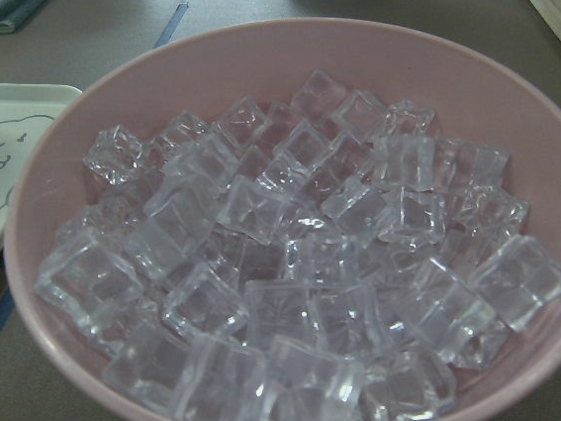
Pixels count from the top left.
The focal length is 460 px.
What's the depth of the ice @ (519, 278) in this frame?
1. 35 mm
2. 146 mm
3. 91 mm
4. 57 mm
2
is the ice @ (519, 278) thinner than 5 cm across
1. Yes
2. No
1
